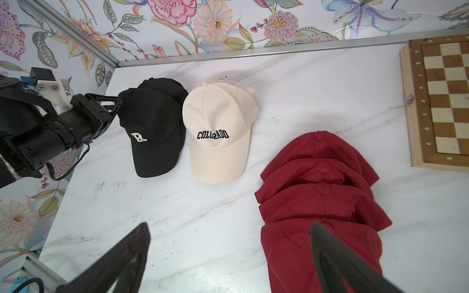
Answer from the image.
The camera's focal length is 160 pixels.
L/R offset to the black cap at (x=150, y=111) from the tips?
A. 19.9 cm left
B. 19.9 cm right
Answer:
A
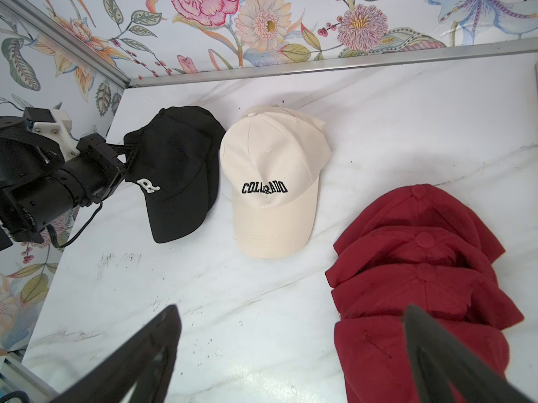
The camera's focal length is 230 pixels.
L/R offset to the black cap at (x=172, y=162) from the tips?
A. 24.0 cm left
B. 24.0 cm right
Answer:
A
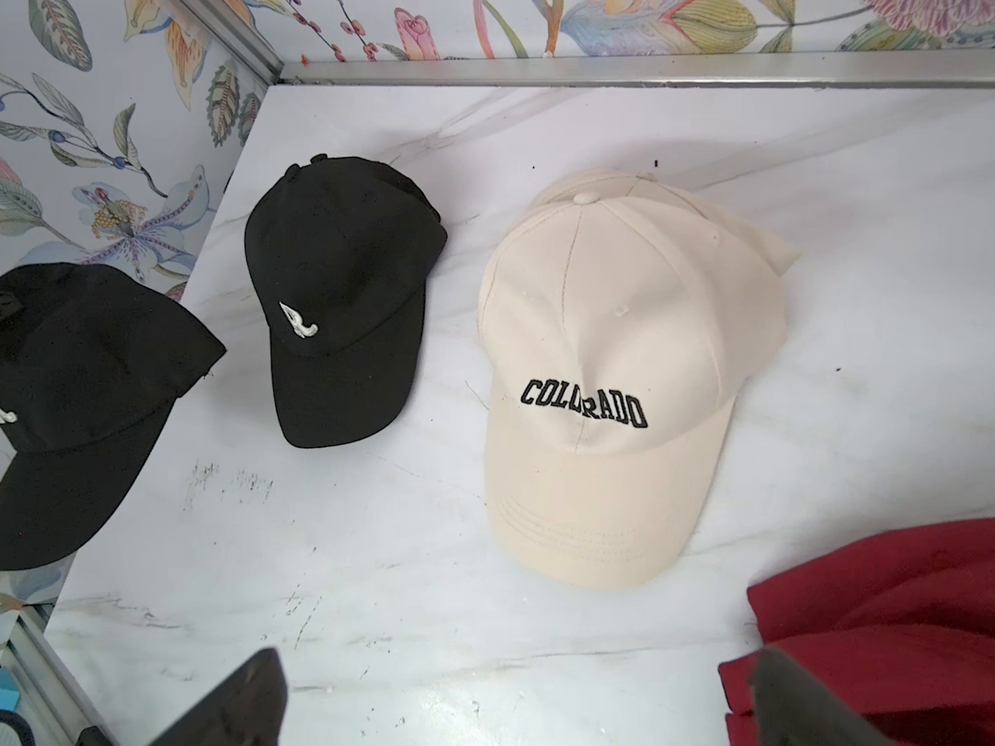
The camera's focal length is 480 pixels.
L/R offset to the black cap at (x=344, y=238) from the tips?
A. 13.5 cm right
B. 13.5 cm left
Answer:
B
